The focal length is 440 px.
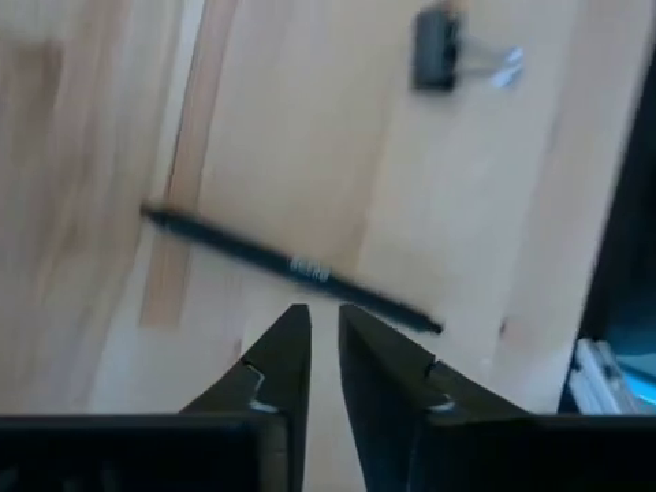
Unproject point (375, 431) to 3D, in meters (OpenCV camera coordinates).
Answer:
(0.008, 0.032, 0.077)

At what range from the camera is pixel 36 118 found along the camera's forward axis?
15.5cm

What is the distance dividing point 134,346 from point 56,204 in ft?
0.21

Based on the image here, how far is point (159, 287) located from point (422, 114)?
0.14m

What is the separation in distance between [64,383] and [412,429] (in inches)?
6.29

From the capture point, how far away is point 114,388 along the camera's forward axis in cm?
17.5

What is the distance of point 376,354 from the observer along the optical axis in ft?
0.26

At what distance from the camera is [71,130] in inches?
6.29

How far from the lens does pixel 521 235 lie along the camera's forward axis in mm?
244

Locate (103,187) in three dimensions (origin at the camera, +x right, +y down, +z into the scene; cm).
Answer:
(-8.8, -2.3, 16.6)

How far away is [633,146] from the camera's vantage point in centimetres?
26.5

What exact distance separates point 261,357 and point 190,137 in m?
0.13

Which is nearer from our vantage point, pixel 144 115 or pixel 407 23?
pixel 144 115

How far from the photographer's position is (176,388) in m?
0.18

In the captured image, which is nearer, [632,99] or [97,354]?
[97,354]

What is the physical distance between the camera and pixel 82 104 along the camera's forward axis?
0.16 m

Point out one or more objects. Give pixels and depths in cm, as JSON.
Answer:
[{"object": "dark pen", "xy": [289, 267], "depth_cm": 19.3}]

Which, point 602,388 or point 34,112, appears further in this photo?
point 602,388
